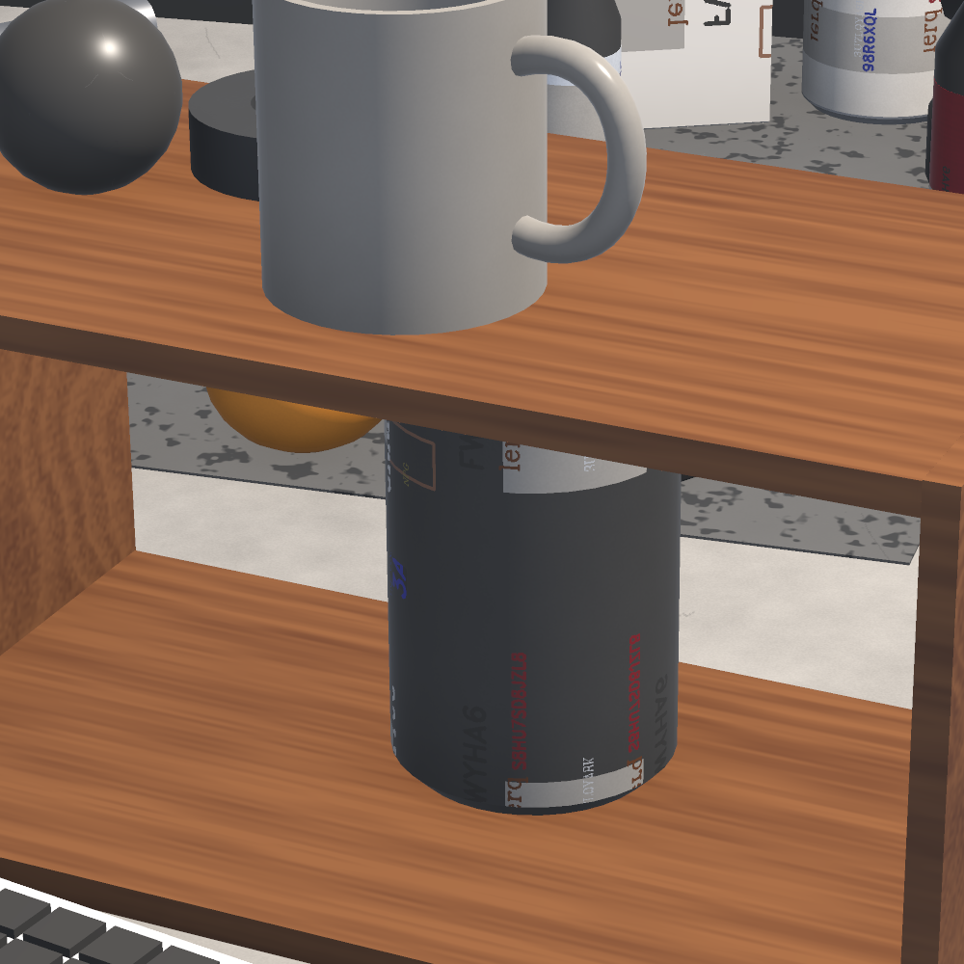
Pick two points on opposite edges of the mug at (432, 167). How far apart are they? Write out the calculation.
Physical span ≈ 10.5 cm
Edges: (258, 167), (646, 167)
Apparent span = 646 - 258 = 388 px
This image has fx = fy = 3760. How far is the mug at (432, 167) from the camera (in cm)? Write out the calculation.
Depth = focal length * physical span / apparent span = 3760 * 10.5 / 388 = 101.8 cm
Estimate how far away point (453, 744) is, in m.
1.08
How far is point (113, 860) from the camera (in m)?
1.06
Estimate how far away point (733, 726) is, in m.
1.13
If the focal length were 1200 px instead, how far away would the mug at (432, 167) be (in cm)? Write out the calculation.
Depth = focal length * physical span / apparent span = 1200 * 10.5 / 388 = 32.5 cm
